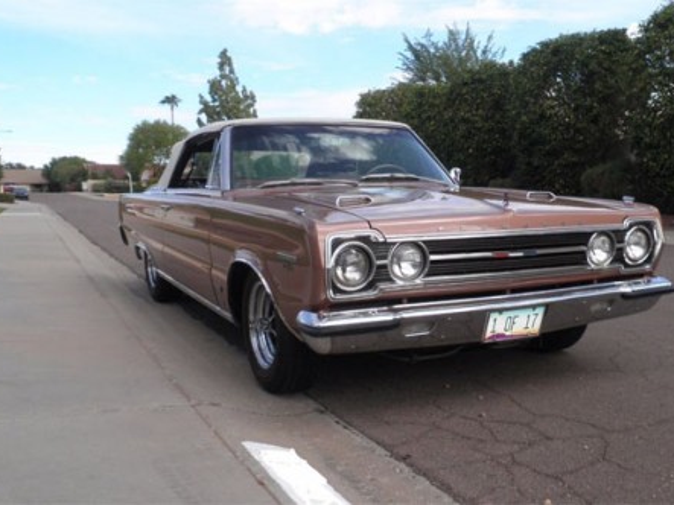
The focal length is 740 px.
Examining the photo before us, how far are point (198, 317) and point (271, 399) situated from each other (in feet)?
9.08

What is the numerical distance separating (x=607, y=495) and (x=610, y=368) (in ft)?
6.40

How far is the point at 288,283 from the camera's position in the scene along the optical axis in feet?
12.6

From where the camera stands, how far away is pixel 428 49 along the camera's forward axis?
39944 millimetres

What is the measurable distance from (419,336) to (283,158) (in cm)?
207

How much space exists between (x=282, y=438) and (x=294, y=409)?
1.47 feet

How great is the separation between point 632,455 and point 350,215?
1.80 metres

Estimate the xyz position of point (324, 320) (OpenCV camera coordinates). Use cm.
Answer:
(-6, 33, 360)

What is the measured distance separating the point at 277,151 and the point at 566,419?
271 centimetres

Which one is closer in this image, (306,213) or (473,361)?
(306,213)

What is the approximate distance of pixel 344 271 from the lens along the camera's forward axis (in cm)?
364

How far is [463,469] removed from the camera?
3.41 meters

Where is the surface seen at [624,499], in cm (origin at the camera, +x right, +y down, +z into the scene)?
(121, 104, 304)

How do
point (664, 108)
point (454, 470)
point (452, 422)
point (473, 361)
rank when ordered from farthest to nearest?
point (664, 108) → point (473, 361) → point (452, 422) → point (454, 470)

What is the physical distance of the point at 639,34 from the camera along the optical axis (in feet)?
55.8

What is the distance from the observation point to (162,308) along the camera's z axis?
302 inches

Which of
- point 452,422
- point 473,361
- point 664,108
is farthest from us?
point 664,108

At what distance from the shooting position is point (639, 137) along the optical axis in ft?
55.3

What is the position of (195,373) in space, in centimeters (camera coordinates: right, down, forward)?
(-97, 83, 513)

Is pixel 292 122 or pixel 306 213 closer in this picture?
pixel 306 213

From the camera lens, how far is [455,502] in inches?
122

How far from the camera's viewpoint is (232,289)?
4.83m

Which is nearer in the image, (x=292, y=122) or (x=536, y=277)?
(x=536, y=277)
